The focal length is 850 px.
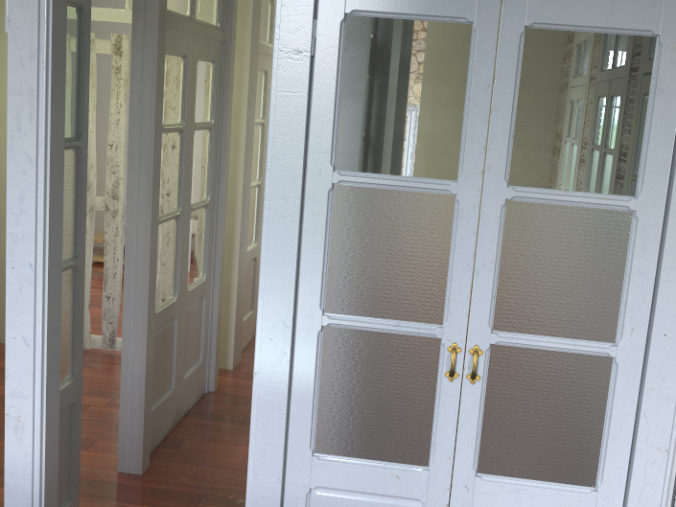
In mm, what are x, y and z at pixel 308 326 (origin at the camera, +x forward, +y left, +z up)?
(2563, 89, -220)

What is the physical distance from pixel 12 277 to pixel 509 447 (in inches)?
63.5

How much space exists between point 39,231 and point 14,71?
1.59 feet

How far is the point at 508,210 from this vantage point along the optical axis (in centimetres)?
244

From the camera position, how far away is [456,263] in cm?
247

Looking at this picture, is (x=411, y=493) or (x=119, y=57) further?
(x=119, y=57)

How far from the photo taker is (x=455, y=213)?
8.05 feet

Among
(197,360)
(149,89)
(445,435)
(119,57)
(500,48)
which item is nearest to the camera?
(500,48)

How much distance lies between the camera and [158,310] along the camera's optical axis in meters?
4.20

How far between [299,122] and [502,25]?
63 centimetres

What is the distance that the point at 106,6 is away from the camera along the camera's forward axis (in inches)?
353

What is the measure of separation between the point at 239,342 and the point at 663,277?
3767 millimetres

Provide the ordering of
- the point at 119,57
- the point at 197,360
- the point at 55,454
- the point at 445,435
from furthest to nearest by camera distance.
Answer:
the point at 119,57
the point at 197,360
the point at 55,454
the point at 445,435

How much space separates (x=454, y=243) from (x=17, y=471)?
5.21 ft

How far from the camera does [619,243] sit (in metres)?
2.41

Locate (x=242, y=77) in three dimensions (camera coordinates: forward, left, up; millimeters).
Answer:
(5307, 598, 1101)

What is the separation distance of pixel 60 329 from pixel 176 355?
176cm

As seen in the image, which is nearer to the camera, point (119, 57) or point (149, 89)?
point (149, 89)

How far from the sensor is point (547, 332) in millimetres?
2478

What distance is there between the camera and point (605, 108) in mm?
2349

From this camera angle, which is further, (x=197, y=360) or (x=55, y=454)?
(x=197, y=360)

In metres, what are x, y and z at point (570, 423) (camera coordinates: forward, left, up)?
(2.52, -0.69, -0.51)

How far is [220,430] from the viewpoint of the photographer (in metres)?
4.63
